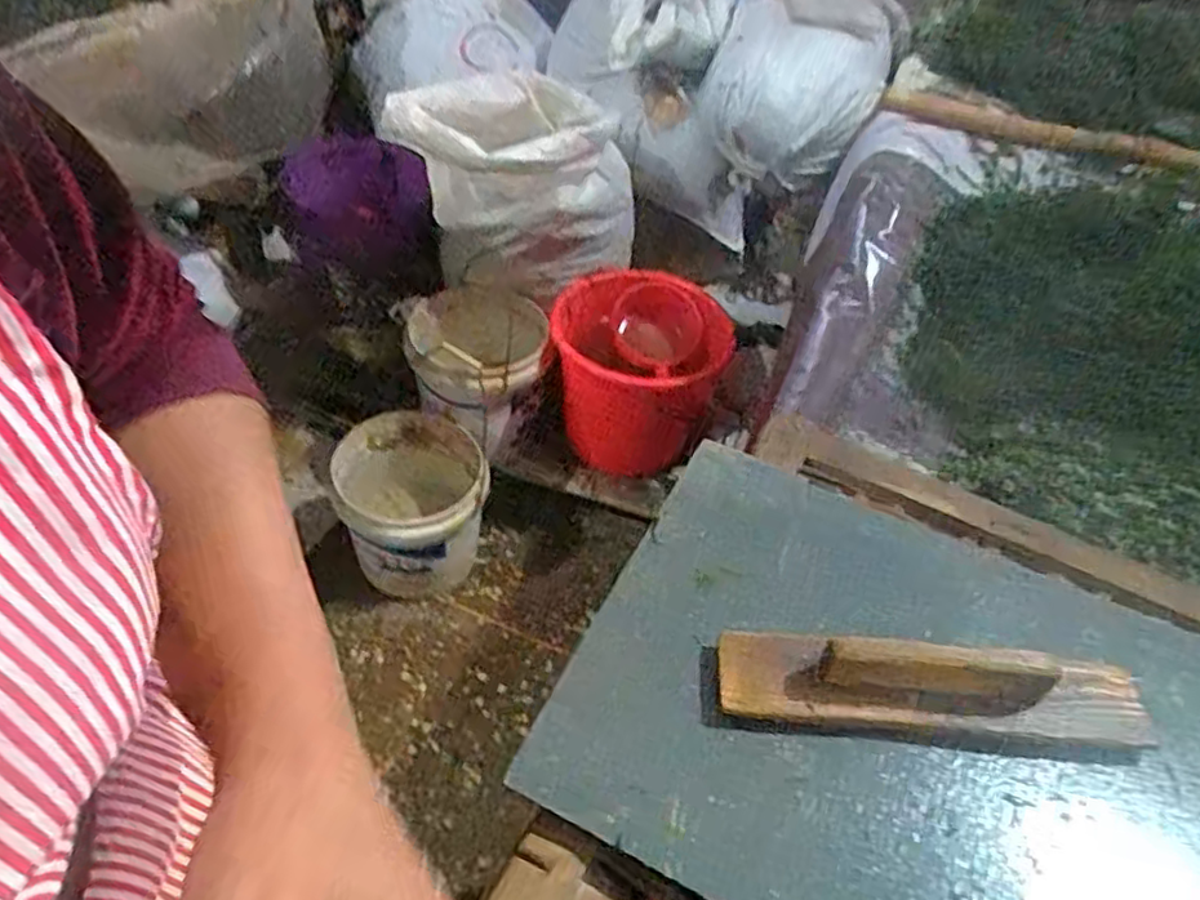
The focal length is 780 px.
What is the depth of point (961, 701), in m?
0.40
